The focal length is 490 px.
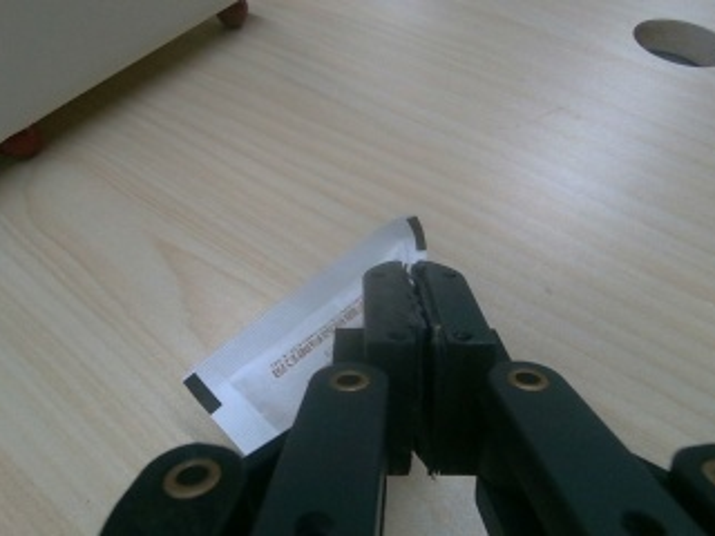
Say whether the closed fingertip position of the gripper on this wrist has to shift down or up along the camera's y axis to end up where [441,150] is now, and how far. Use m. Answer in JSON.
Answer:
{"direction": "up", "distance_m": 0.054}

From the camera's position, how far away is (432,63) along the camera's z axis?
0.780ft

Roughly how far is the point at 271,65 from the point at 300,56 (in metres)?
0.016

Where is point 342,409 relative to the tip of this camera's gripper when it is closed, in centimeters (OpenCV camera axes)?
(-1.2, 1.2, -4.8)

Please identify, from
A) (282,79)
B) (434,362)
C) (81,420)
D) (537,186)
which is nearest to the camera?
(434,362)

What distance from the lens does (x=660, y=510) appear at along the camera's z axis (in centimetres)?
4.7

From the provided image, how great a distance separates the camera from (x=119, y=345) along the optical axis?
0.143m

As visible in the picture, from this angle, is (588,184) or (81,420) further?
(588,184)

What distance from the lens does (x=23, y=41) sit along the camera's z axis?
0.160m

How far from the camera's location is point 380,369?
7.9 centimetres

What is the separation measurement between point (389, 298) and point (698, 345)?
0.371 ft

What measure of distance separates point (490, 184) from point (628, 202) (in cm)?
5.3

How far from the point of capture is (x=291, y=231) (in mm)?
171

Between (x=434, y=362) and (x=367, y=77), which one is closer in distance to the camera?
(x=434, y=362)

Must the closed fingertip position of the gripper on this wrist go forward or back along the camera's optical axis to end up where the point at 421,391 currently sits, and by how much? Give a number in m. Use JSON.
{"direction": "back", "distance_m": 0.031}

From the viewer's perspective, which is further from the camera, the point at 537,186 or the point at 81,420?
the point at 537,186

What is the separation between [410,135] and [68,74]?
13.2cm

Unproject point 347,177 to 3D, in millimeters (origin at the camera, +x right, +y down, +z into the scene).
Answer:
(-4, -35, 187)

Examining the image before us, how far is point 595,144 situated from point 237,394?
0.585 ft

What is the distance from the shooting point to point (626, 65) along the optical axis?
9.48 inches

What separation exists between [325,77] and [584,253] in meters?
0.141

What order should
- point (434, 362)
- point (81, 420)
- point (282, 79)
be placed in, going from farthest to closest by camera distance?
point (282, 79) → point (81, 420) → point (434, 362)

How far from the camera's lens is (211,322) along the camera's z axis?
0.148m

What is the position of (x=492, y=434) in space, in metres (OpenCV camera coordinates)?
(0.019, 0.024, 0.069)

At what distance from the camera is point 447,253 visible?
0.166 m

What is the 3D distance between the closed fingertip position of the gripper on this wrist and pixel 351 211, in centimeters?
7.2

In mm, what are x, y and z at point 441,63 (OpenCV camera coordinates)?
(41, -101, 238)
